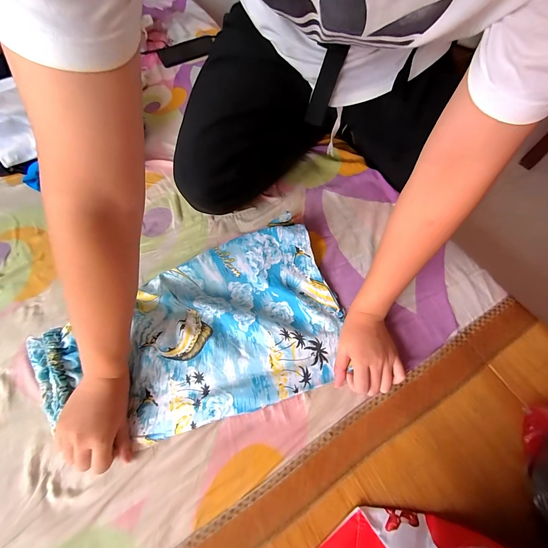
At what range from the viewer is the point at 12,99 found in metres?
0.56

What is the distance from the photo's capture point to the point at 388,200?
1.848 feet

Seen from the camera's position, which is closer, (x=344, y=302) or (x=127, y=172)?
(x=127, y=172)

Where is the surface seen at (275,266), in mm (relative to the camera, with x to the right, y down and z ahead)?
(3, -12, 485)

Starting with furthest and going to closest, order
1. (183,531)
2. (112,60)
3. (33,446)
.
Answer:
(33,446)
(183,531)
(112,60)

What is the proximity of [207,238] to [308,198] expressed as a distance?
22.0 centimetres

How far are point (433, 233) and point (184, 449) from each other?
0.45 metres

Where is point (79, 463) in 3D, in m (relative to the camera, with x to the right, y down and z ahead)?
(-0.251, 0.245, 0.357)

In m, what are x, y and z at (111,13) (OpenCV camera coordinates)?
(-0.112, -0.180, 0.191)

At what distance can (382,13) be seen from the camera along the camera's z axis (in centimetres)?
23.9

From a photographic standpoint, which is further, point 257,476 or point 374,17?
point 257,476

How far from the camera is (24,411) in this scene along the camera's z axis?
0.41 meters

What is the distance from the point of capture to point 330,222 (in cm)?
54.0

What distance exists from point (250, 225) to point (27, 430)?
46.8 centimetres

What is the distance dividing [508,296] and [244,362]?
470 mm

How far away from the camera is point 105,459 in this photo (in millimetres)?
358

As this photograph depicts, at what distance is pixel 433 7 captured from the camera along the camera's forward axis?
0.765ft

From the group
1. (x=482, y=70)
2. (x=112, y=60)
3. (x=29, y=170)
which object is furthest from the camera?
(x=29, y=170)

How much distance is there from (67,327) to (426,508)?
0.56m

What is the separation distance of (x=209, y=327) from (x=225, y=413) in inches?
5.11

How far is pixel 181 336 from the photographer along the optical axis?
17.27 inches

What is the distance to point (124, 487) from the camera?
37.3 cm

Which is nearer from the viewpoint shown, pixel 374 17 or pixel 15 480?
pixel 374 17
